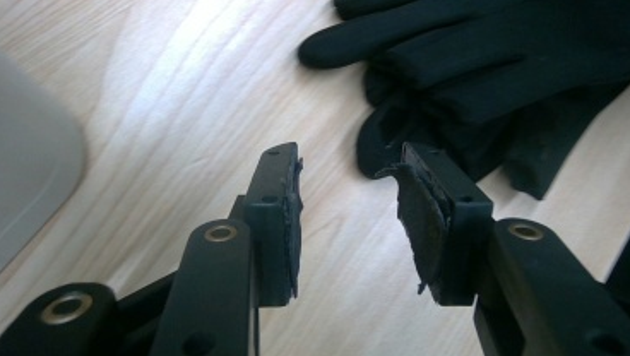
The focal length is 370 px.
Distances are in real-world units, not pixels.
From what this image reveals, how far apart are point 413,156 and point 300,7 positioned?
11.7cm

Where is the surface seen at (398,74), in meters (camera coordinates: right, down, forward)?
(0.037, -0.047, 0.167)

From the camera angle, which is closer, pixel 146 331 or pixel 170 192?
pixel 146 331

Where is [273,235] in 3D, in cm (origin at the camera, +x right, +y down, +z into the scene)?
(-0.9, 1.3, 8.3)

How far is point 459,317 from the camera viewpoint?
0.168m

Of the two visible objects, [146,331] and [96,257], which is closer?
[146,331]

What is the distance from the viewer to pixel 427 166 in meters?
0.095

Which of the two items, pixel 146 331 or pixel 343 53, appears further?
pixel 343 53

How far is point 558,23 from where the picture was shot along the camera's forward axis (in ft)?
0.602

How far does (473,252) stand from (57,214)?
15.8 centimetres

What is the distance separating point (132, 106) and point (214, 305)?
0.443 ft

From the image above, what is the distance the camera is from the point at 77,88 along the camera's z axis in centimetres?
16.4

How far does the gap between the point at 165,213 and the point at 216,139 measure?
39 millimetres

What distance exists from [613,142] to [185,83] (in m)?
0.224

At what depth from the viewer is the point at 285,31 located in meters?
0.181

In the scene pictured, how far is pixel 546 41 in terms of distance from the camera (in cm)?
17.9

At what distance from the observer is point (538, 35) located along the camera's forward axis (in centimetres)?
18.0

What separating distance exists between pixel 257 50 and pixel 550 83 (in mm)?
136

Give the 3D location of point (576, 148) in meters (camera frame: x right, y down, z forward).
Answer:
(0.137, -0.016, 0.190)

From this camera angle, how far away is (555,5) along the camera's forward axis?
7.36 inches

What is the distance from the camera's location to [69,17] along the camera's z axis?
0.552ft
